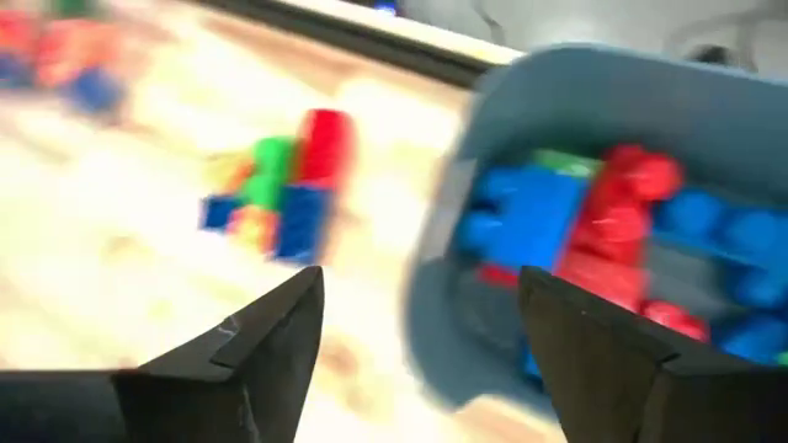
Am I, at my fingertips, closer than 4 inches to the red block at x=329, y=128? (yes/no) no
